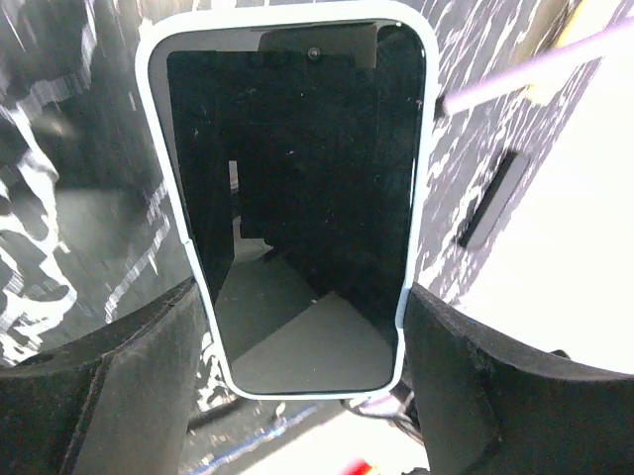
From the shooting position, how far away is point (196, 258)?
12.5 cm

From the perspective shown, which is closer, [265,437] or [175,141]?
[175,141]

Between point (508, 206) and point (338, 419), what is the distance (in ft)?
1.46

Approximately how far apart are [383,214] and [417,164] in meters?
0.02

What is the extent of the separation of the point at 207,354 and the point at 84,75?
0.655 feet

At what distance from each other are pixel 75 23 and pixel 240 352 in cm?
13.2

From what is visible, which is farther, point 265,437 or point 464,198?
point 464,198

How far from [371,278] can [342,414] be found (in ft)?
1.72

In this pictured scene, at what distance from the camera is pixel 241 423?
0.38 metres

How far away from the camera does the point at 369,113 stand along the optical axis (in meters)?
0.10

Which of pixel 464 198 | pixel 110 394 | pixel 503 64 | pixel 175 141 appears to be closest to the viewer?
pixel 110 394

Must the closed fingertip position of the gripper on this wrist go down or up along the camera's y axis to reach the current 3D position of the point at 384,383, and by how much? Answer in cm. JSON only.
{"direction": "down", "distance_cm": 4.2}

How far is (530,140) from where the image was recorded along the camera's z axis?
0.55 metres

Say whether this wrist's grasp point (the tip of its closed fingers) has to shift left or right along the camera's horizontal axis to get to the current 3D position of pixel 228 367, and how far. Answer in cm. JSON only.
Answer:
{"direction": "left", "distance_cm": 3.1}

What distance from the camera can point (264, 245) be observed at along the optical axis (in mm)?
127

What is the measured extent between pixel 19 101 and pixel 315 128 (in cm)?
10.6

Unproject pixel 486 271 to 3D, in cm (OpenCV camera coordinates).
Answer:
(34.4, 6.0, 75.0)

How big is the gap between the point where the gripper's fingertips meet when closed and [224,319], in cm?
3.2

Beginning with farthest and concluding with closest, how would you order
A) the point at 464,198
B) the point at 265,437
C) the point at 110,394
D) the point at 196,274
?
the point at 464,198
the point at 265,437
the point at 196,274
the point at 110,394

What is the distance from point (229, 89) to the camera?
0.10m

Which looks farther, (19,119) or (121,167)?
(121,167)

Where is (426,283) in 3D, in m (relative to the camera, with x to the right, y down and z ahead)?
(0.165, 0.060, 0.547)

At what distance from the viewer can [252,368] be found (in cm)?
15.8

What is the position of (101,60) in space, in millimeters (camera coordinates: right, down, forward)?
(-78, -67, 143)

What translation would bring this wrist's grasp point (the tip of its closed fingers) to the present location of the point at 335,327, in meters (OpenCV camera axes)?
(0.011, 0.014, -0.005)

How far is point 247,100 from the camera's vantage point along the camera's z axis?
0.336ft

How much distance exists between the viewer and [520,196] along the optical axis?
26.48 inches
